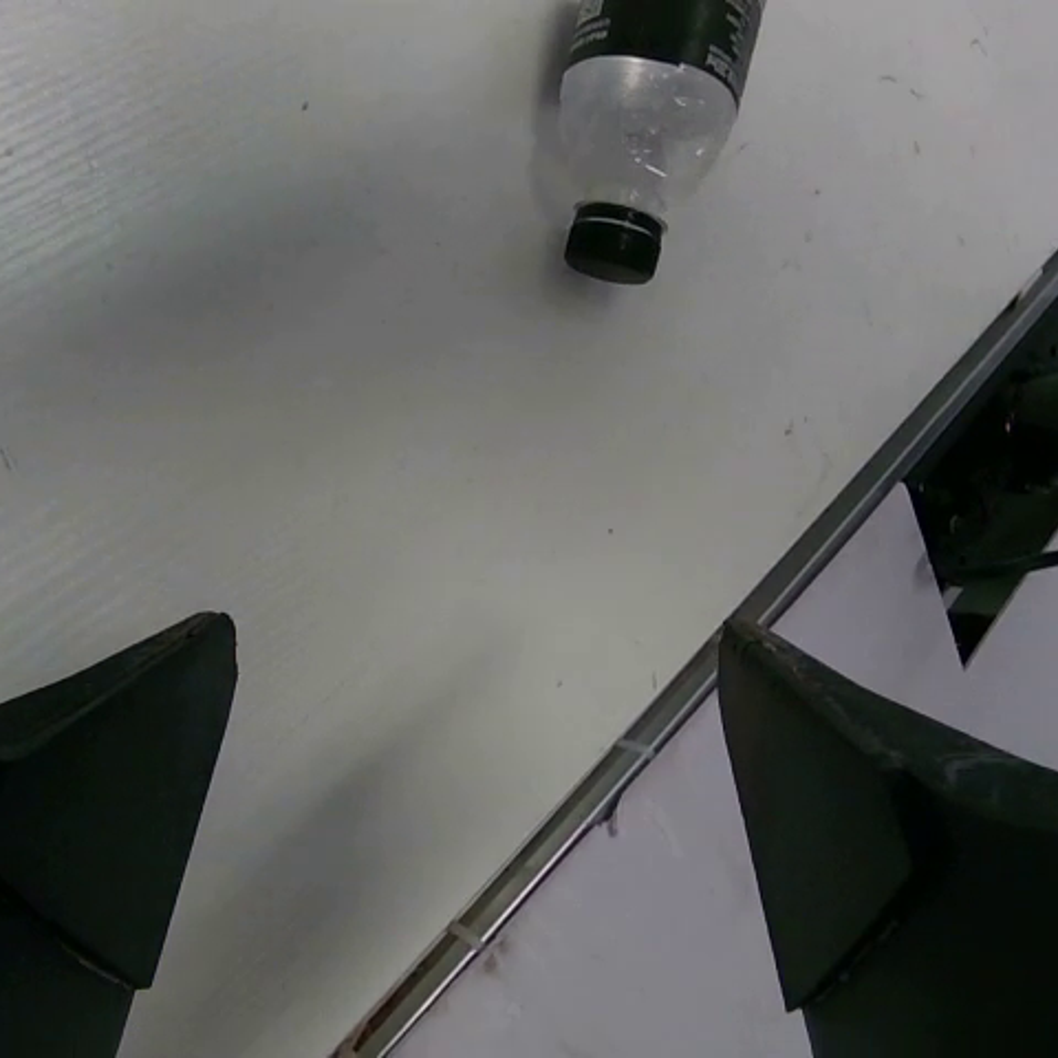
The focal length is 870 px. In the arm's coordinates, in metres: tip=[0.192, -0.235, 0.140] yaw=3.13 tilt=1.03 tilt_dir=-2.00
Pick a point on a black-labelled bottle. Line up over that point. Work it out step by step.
Black-labelled bottle: at (655, 78)
Spot straight below the gripper: (248, 601)
Error right in the picture ≈ 0.105 m
Error up in the picture ≈ 0.160 m
Picture right, in the arm's axes = (cos(yaw), sin(yaw)) = (cos(3.13), sin(3.13)) = (-1.000, 0.012)
Picture up, in the arm's axes = (-sin(yaw), cos(yaw)) = (-0.012, -1.000)
Move = error right × picture right + error up × picture up = 0.105 × (-1.000, 0.012) + 0.160 × (-0.012, -1.000) = (-0.107, -0.159) m
Target = tip + move = (0.192, -0.235) + (-0.107, -0.159) = (0.085, -0.394) m
Distance to move = √((-0.107)² + (-0.159)²) = 0.192 m
Lined up before moving (within 0.02 m)? 0.192 ≥ 0.02, so no
